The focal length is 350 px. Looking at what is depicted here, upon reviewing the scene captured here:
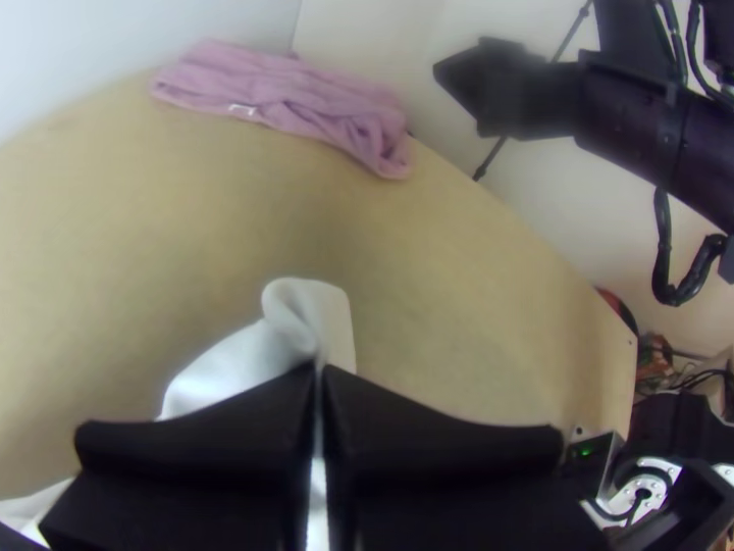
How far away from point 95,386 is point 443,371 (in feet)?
0.812

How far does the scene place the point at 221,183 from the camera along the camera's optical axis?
0.284 meters

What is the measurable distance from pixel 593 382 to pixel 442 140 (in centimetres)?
163.8

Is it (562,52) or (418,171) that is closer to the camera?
(418,171)

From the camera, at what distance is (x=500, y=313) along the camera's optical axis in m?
0.312

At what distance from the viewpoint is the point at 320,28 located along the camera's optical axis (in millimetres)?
766

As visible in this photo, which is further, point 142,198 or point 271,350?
point 142,198

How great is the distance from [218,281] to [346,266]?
100 millimetres

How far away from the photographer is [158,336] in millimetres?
199

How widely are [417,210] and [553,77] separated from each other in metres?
0.188

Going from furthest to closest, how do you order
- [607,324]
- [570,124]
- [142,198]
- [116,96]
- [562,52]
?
[562,52], [607,324], [116,96], [142,198], [570,124]

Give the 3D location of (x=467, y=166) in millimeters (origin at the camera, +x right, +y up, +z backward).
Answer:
(538, 563, -1738)

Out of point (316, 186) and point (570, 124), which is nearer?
point (570, 124)

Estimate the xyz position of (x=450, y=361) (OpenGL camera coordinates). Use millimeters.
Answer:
(66, -67, -266)

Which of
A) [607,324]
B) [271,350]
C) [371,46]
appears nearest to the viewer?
[271,350]

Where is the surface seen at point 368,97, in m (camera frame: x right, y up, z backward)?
(0.008, 0.215, -0.389)

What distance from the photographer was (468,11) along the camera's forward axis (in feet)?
3.842

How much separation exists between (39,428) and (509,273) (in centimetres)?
42.3

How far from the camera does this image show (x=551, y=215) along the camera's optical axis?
4.984 feet

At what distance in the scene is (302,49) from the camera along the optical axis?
776mm

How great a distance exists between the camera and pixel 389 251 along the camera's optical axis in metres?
0.304

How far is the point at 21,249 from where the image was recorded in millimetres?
181

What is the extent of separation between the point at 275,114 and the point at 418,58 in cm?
142.2
